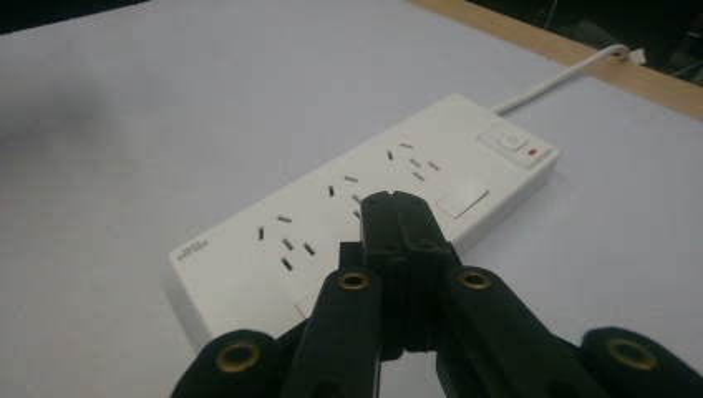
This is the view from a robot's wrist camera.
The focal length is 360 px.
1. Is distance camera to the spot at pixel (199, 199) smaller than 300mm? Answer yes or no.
yes
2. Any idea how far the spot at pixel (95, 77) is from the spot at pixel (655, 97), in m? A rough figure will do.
about 0.51m
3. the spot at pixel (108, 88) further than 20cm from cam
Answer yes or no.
yes
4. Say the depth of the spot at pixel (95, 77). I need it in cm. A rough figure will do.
about 33cm
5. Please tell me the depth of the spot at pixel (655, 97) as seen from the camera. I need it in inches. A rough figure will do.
about 13in
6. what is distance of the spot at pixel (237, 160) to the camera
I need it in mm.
about 256mm
